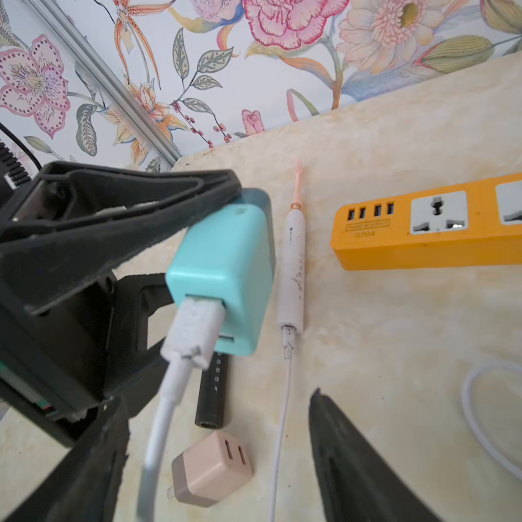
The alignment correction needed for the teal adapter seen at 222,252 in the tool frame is 0 centimetres to the left and 5 centimetres up.
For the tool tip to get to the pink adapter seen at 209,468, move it 1 centimetre to the left, 12 centimetres down and 5 centimetres forward.
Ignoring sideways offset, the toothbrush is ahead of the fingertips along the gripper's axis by 20 centimetres.
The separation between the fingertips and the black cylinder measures 17 centimetres.
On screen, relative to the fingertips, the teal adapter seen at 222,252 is higher.
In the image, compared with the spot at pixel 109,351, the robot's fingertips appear lower.
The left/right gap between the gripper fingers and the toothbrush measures 7 centimetres to the right.
